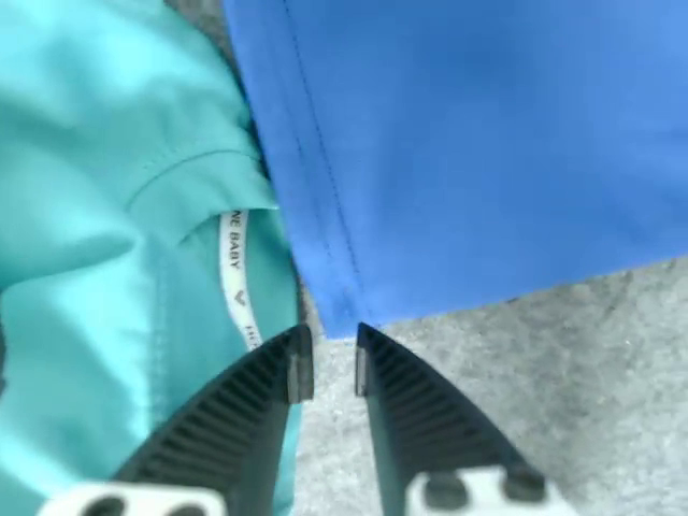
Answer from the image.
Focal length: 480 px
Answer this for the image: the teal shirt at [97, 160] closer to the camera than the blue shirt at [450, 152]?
yes
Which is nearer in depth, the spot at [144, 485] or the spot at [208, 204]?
the spot at [144, 485]
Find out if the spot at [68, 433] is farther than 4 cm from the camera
yes
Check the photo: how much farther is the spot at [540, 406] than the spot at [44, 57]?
10.5 cm
